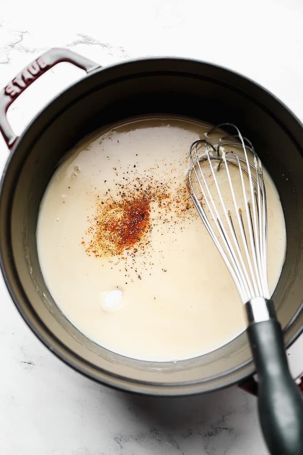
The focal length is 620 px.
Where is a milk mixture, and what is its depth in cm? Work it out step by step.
Pixel: (142, 244)
Edge pixels: (93, 134), (191, 356)
Size in pixels = sqrt((191 - 93)^2 + (356 - 134)^2) = 243 px
Real size ≈ 20.0 cm
Distance = focal length * real size / size in pixels = 620 * 20.0 / 243 = 51.0 cm
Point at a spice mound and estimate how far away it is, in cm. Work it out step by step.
Pixel: (119, 225)
Edge pixels: (87, 253), (150, 199)
Size in pixels = sqrt((150 - 87)^2 + (253 - 199)^2) = 83 px
Real size ≈ 6.8 cm
Distance = focal length * real size / size in pixels = 620 * 6.8 / 83 = 50.8 cm
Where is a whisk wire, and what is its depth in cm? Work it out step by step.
Pixel: (224, 221)
Edge pixels: (214, 127), (254, 296)
Size in pixels = sqrt((254 - 214)^2 + (296 - 127)^2) = 174 px
Real size ≈ 14.3 cm
Distance = focal length * real size / size in pixels = 620 * 14.3 / 174 = 51.0 cm
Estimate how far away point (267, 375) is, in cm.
40.2
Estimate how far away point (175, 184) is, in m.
0.525
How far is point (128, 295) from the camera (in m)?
0.505
